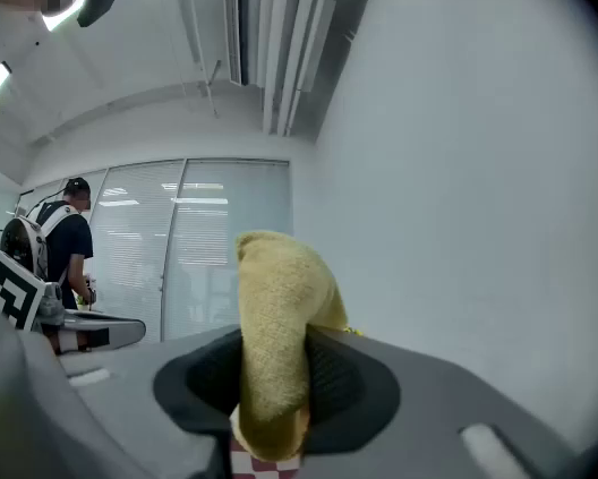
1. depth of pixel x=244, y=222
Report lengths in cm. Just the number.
139.9
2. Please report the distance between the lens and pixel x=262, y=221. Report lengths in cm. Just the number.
143.8
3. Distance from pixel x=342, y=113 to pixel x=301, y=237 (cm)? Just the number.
104.3
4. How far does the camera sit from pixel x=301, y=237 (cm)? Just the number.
146.3
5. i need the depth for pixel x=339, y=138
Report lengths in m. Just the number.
1.210
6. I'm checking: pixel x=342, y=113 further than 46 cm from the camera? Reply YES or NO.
YES
